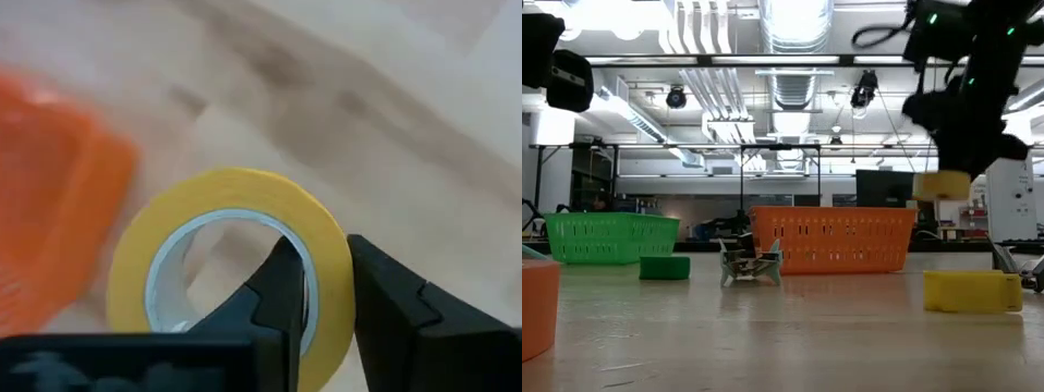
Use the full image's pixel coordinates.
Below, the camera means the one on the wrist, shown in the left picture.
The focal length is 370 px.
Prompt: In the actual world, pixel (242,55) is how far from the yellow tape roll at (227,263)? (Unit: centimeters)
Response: 10.9 centimeters

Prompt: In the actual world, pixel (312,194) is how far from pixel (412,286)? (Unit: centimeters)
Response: 11.9 centimeters

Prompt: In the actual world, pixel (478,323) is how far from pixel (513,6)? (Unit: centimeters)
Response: 17.8 centimeters

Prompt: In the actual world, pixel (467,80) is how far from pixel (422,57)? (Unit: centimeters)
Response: 2.4 centimeters

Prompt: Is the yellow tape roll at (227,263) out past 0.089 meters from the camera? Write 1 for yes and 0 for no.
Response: 1

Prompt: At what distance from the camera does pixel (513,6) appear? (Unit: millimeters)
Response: 167 millimeters

